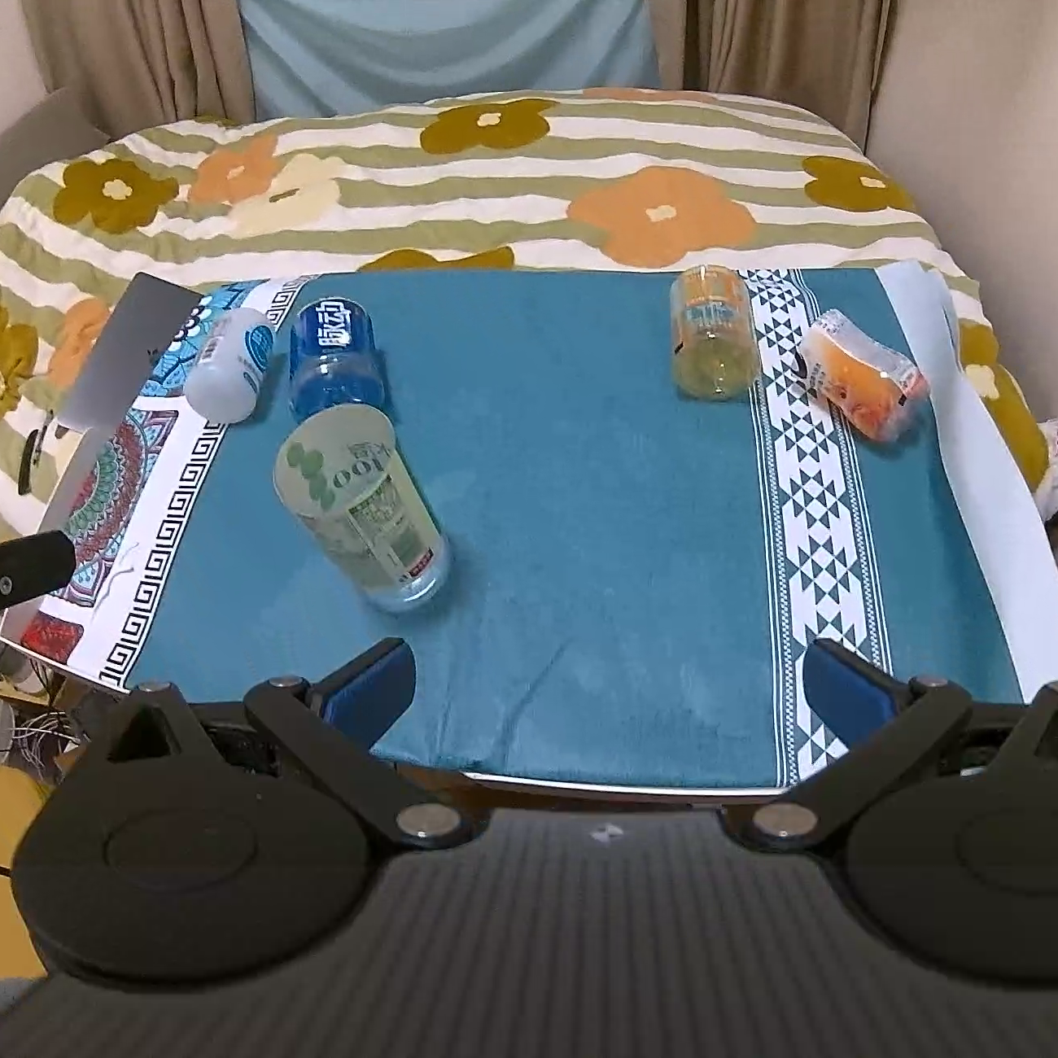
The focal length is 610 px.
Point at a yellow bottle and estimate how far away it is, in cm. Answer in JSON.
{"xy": [715, 351], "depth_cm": 37.7}
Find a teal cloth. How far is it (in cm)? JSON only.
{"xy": [616, 630], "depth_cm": 32.6}
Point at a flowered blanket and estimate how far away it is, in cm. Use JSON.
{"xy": [597, 177], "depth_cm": 91.1}
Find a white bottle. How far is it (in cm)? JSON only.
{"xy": [222, 383], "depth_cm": 37.2}
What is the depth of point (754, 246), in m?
0.81
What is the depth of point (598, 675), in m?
0.31
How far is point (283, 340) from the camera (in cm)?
45.5
